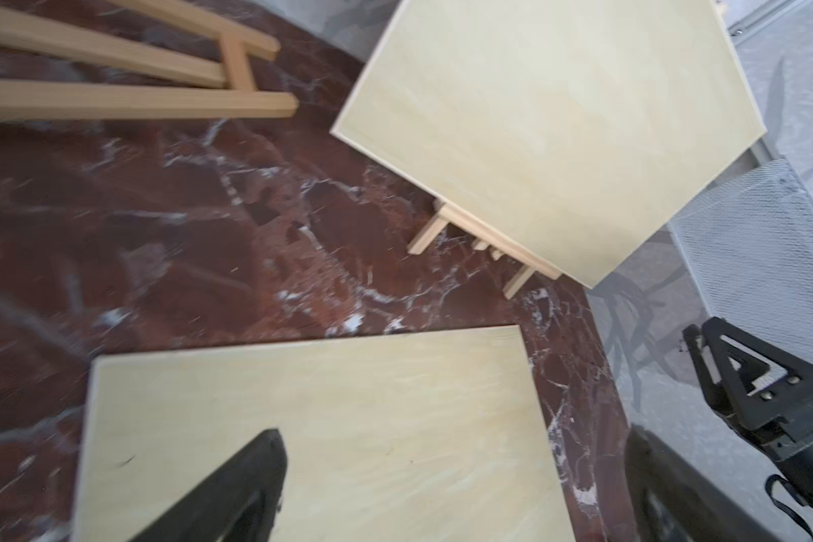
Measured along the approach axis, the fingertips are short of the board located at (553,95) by 305 mm.
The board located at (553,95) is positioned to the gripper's right.
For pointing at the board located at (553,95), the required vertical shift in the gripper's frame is up.
